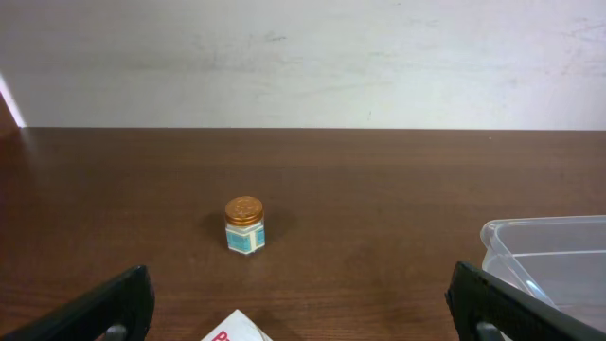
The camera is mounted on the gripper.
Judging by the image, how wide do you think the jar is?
Approximately 38 millimeters.
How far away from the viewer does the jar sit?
Approximately 306 millimeters.
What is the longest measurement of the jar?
Approximately 58 millimeters.
